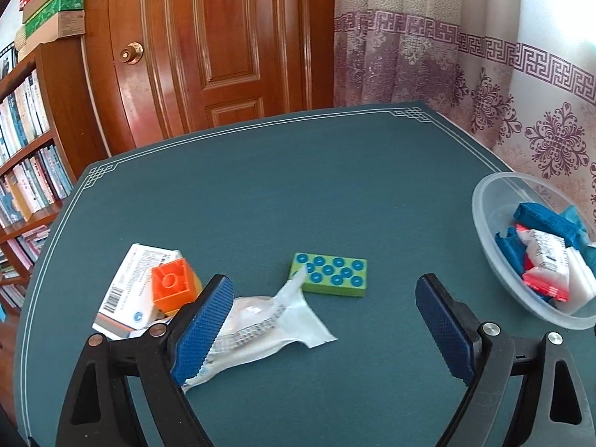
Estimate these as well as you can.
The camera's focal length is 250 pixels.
- Imagine walking toward the camera from a point far beyond both objects along its line of sight. Which would you reach second, the white printed plastic packet seen at 261,324 or the green studded brick seen at 343,276?
- the white printed plastic packet
- If the two objects were actually the same size, which would look smaller in the image, the white printed plastic packet seen at 261,324 or the green studded brick seen at 343,276?
- the green studded brick
- If the arm was aimed at the orange block seen at 175,283 but stopped at the green studded brick seen at 343,276, on which side of its target did it miss, right or left?
- right
